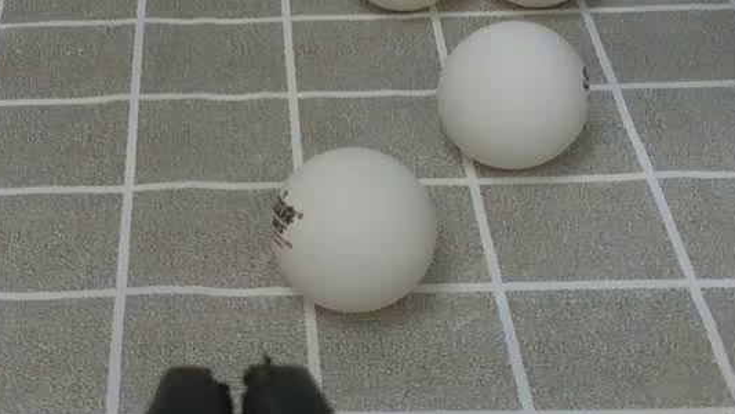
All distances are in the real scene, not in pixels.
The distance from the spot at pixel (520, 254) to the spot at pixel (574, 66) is 0.05 m.
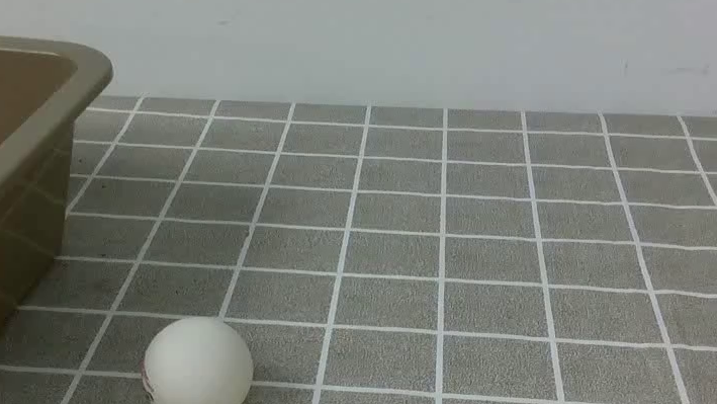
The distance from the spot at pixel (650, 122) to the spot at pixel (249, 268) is 0.29 m.
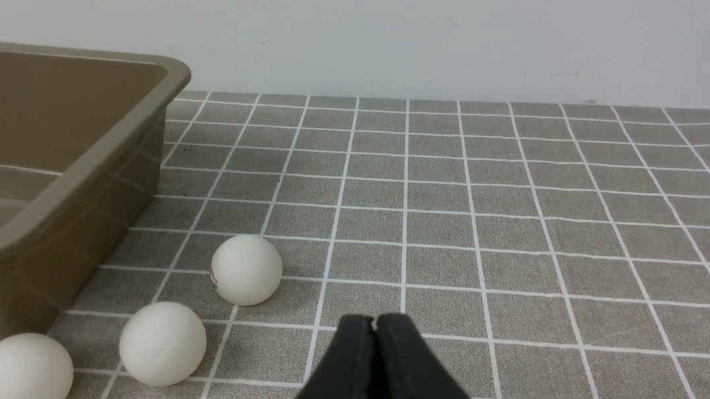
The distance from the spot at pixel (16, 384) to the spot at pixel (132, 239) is 0.15 m.
